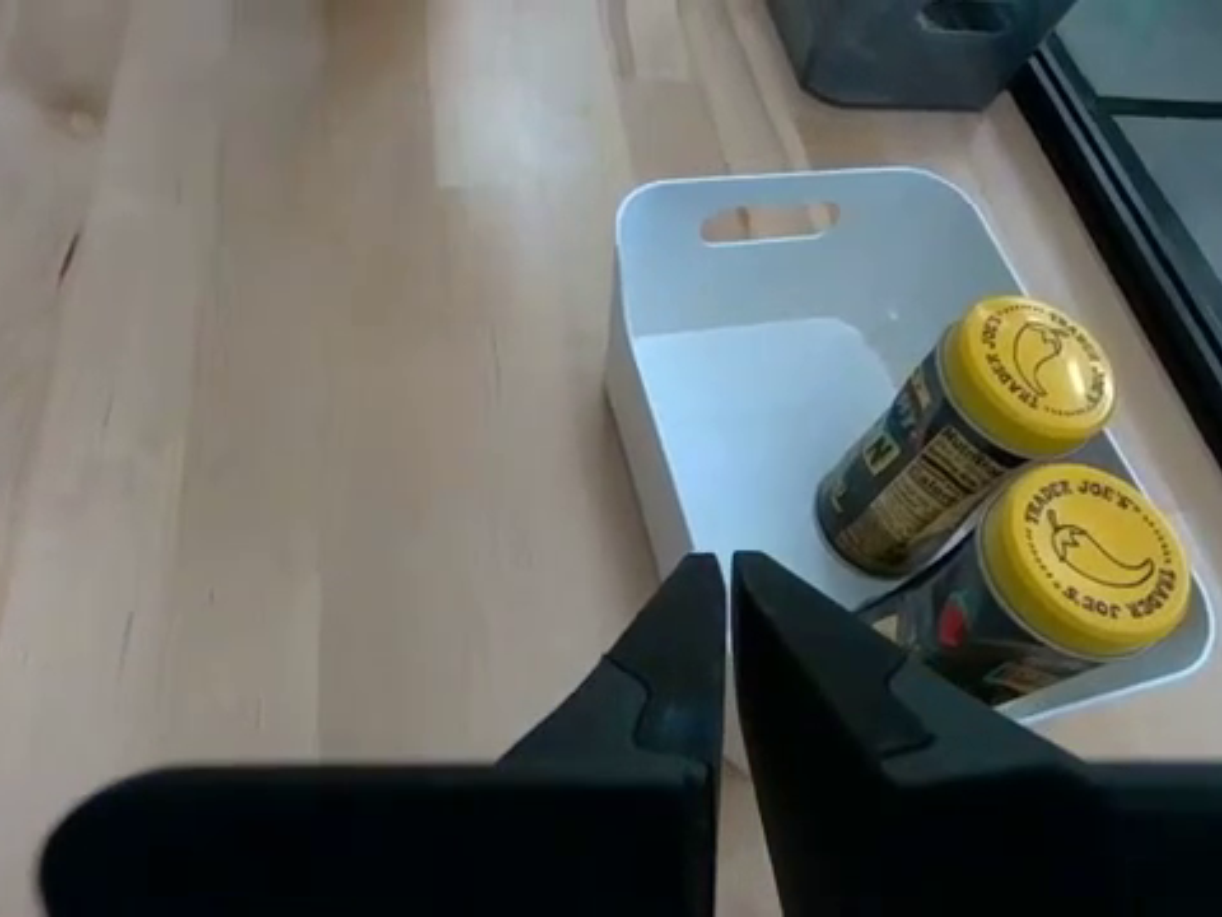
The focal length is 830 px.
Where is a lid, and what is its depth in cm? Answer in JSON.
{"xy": [1085, 569], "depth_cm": 19.6}
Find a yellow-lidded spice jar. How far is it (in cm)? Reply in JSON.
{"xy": [1006, 396], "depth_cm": 21.9}
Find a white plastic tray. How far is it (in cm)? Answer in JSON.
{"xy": [775, 329], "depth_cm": 35.7}
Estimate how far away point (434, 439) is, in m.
0.31
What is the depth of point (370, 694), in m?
0.26
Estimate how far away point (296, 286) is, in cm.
33.5
